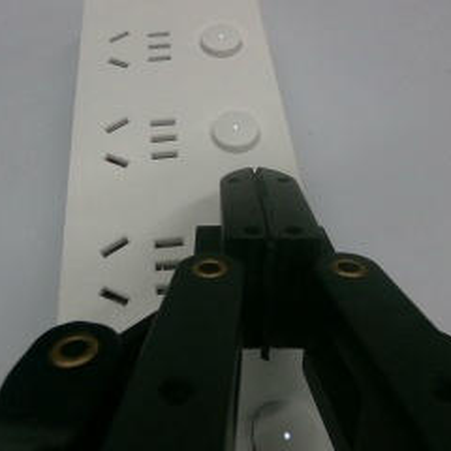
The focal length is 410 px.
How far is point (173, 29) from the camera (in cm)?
14.9
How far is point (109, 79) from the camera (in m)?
0.14
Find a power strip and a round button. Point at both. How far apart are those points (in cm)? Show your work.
Power strip: pixel (179, 121), depth ~ 12.8 cm
Round button: pixel (220, 38), depth ~ 14.3 cm
Difference in the image plane ~ 3.5 cm
Depth difference = 14.3 - 12.8 = 1.5 cm
Distance = sqrt(difference in the image plane**2 + depth difference**2) = sqrt(3.5**2 + 1.5**2) = 3.8 cm
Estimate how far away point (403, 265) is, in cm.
14.1
